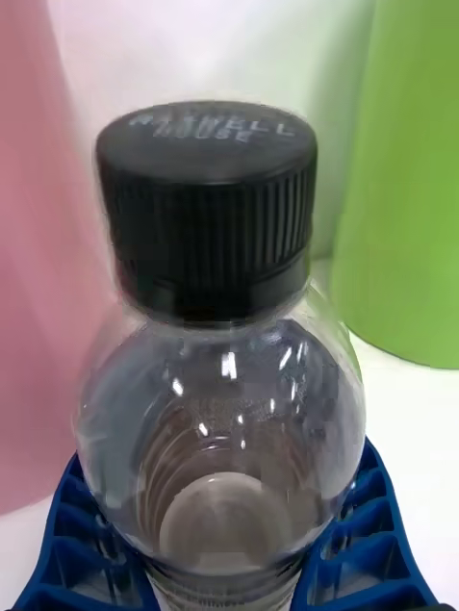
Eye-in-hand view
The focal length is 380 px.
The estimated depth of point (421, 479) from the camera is 19.7 cm.
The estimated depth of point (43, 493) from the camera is 18.9 cm.
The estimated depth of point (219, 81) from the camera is 24.4 cm.
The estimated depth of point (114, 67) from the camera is 22.6 cm.
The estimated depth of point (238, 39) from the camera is 23.2 cm.
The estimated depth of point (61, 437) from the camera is 18.0 cm.
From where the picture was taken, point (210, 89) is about 24.6 cm away.
